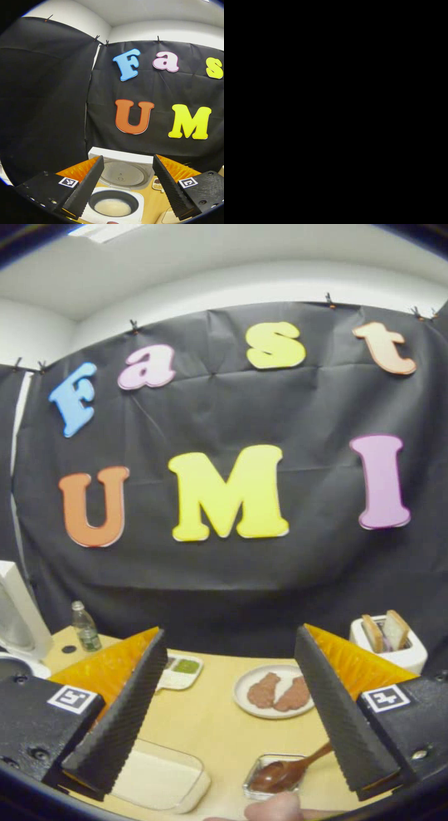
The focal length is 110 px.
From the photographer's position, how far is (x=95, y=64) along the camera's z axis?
3.071 feet

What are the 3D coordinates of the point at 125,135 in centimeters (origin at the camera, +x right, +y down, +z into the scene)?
(10.0, 20.7, 79.4)

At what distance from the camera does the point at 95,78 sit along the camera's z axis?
0.921 meters

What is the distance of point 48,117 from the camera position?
2.277 ft

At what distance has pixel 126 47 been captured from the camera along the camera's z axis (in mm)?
844

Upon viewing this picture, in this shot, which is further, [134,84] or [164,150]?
[134,84]

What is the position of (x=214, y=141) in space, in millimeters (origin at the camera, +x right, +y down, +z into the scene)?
(740, 265, 475)

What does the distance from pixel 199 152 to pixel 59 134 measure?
43.32 inches

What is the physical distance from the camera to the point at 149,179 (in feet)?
0.872

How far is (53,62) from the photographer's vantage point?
64.2 centimetres

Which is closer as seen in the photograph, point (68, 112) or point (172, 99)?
point (172, 99)

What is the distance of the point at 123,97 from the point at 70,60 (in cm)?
58.1

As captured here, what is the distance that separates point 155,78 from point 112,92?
37.1 centimetres

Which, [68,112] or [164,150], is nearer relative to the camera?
[164,150]

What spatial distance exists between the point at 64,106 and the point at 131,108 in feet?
1.742

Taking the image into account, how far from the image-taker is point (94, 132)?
36.15 inches

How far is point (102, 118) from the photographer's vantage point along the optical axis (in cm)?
87.4

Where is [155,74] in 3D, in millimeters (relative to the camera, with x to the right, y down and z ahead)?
(326, -338, 733)

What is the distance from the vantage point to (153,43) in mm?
734

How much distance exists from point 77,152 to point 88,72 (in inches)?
32.81

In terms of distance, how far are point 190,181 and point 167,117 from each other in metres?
0.721
